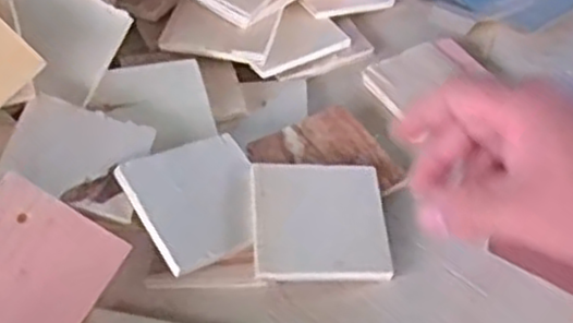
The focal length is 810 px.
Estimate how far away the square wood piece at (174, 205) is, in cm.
57.2
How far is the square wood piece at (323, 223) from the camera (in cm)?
57.1
